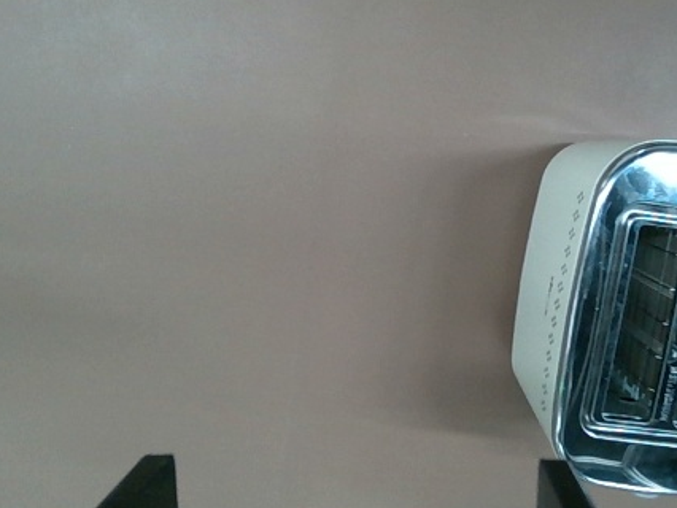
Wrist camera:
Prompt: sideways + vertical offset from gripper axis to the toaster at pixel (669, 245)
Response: 19.6 centimeters right, 3.2 centimeters up

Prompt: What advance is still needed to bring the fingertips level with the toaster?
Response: ~25.9 centimeters

